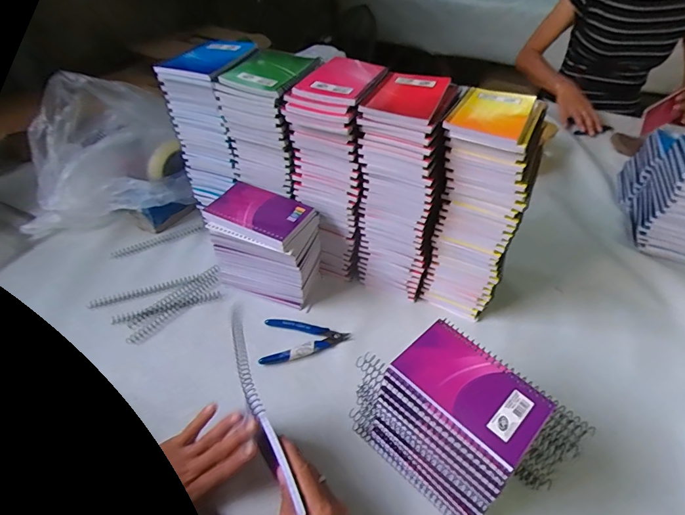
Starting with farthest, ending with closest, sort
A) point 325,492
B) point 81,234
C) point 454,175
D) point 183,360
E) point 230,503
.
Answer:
point 81,234, point 183,360, point 454,175, point 230,503, point 325,492

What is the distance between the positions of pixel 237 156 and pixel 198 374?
299mm

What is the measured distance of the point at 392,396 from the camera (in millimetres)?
387

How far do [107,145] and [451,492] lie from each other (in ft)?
2.284

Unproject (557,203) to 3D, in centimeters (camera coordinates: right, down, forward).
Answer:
(43.9, -11.1, 81.5)

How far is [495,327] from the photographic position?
58.5cm

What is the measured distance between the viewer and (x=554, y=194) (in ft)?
2.753

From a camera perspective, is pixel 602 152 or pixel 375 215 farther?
pixel 602 152

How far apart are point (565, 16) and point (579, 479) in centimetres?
124.5

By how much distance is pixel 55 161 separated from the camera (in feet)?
2.245

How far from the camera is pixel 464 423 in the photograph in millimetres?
344

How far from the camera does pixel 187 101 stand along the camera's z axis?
52.5 centimetres

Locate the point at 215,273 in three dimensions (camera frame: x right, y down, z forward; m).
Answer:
(-0.200, 0.025, 0.629)

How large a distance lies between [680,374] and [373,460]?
16.92 inches

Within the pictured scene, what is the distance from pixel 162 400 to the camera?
0.503m

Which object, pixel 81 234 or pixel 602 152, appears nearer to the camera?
pixel 81 234

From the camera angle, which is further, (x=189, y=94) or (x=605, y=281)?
(x=605, y=281)

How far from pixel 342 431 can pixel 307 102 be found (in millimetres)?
389

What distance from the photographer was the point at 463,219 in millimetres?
507

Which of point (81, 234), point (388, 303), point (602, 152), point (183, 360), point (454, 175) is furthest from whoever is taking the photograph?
point (602, 152)

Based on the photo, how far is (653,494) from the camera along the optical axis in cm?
43.0

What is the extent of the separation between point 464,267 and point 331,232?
7.60 inches

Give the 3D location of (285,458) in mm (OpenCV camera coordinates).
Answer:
(-53, 186, 370)
